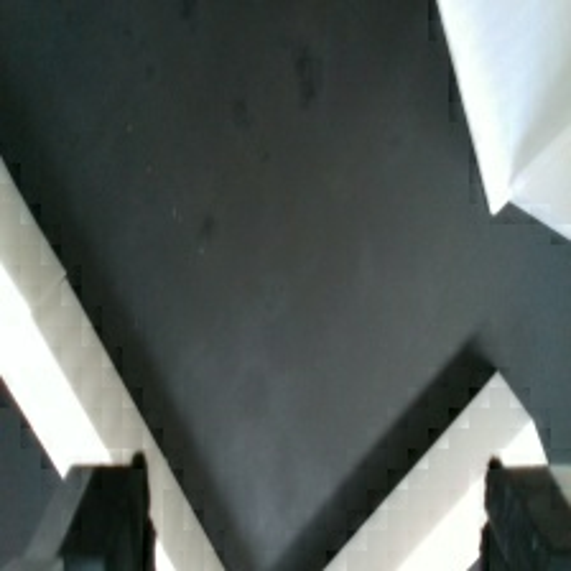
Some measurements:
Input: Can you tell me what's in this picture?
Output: A dark, slightly marked surface is seen from above, with long white bars angled along the lower left and lower right, a white angular object in the upper right, and dark gripper fingertips at the bottom corners.
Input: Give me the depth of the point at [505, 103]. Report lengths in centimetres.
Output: 18.4 cm
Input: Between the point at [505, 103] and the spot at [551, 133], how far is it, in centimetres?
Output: 2.4 cm
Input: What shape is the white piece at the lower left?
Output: A long, straight bar
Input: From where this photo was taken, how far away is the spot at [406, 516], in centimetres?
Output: 20.3 cm
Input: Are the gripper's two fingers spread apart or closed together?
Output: The gripper's two fingers are spread apart.
